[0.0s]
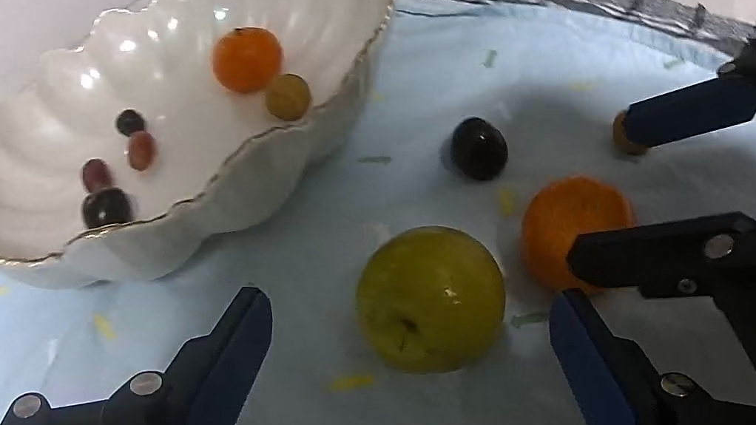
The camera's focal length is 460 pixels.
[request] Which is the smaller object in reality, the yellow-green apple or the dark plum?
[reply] The dark plum
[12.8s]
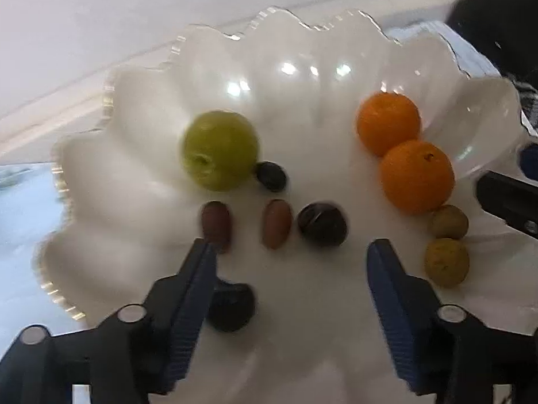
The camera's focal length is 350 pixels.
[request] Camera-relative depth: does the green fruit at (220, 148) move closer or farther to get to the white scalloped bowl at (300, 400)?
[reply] Closer
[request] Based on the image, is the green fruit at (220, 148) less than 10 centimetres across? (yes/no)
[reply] Yes
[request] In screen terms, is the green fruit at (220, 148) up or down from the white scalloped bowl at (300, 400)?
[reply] Up
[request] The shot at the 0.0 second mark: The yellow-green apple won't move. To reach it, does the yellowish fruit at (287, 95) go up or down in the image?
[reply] Down
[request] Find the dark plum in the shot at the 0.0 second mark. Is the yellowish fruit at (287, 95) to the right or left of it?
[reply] Left
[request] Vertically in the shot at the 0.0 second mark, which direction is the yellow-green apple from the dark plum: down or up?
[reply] Down
